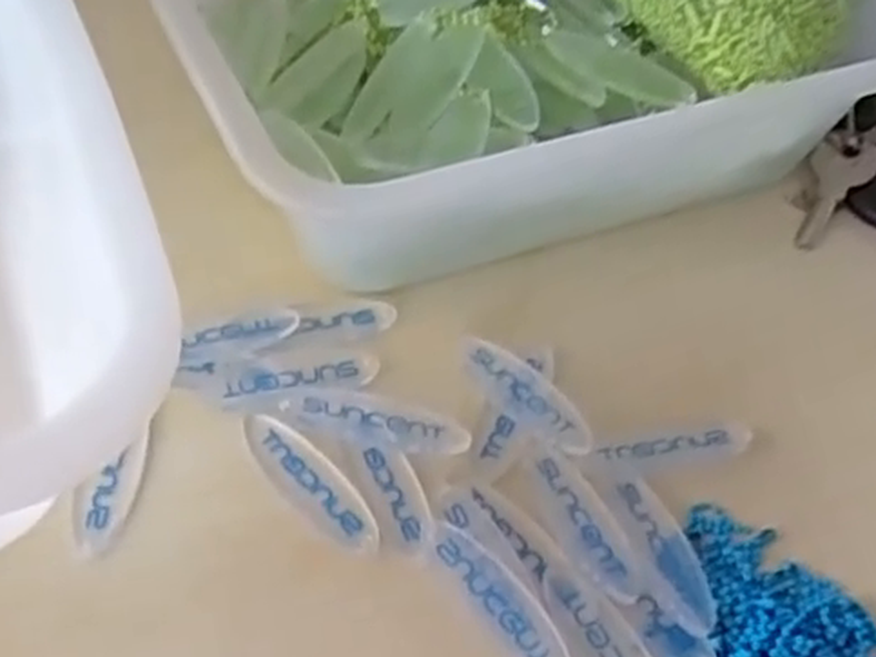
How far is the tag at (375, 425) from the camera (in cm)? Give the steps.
Edge pixels: (284, 399), (471, 442)
Actual size ≈ 5.8 cm
Apparent size = √((471 − 284)² + (442 − 399)²) = 192 px
Focal length ≈ 1020 px
Distance from the camera = focal length × actual size / apparent size = 1020 × 5.8 / 192 = 30.8 cm
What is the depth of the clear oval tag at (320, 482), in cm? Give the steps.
Edge pixels: (244, 417), (376, 549)
Actual size ≈ 5.4 cm
Apparent size = √((376 − 244)² + (549 − 417)²) = 187 px
Distance from the camera = focal length × actual size / apparent size = 1020 × 5.4 / 187 = 29.5 cm
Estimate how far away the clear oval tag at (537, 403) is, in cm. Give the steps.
Edge pixels: (466, 343), (592, 448)
Actual size ≈ 5.1 cm
Apparent size = √((592 − 466)² + (448 − 343)²) = 164 px
Distance from the camera = focal length × actual size / apparent size = 1020 × 5.1 / 164 = 31.7 cm
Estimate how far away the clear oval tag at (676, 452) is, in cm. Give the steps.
Edge pixels: (582, 468), (752, 431)
Actual size ≈ 5.3 cm
Apparent size = √((752 − 582)² + (468 − 431)²) = 174 px
Distance from the camera = focal length × actual size / apparent size = 1020 × 5.3 / 174 = 31.1 cm
